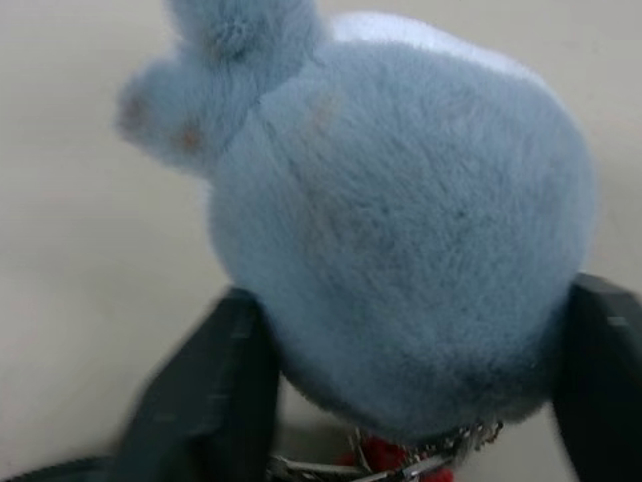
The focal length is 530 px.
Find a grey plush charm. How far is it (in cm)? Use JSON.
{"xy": [380, 219], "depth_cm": 7.2}
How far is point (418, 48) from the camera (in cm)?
8.1
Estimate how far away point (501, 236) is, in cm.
7.3
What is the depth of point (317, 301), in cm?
7.7
